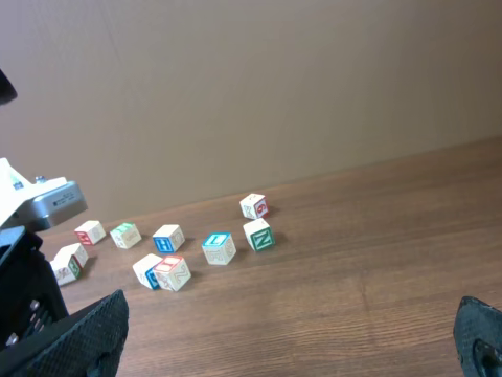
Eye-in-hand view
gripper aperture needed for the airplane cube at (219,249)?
3.9 cm
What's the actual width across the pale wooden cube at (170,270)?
3.8 cm
